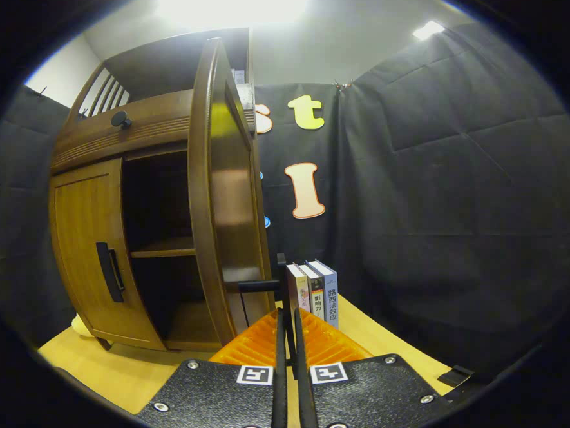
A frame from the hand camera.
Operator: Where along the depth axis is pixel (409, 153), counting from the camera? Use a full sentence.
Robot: Pixel (409, 153) lies at roughly 635 millimeters from the camera.
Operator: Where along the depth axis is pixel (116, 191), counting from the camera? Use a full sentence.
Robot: Pixel (116, 191) lies at roughly 311 millimeters from the camera.
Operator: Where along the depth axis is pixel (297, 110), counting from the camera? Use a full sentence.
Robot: Pixel (297, 110) lies at roughly 1092 millimeters from the camera.
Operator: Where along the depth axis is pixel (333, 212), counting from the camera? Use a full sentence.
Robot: Pixel (333, 212) lies at roughly 1104 millimeters from the camera.
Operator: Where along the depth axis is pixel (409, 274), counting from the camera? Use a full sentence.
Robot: Pixel (409, 274) lies at roughly 631 millimeters from the camera.
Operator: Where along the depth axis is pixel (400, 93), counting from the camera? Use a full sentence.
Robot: Pixel (400, 93) lies at roughly 619 millimeters from the camera.
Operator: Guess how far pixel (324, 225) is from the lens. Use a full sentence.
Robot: The depth of pixel (324, 225) is 1103 millimeters.
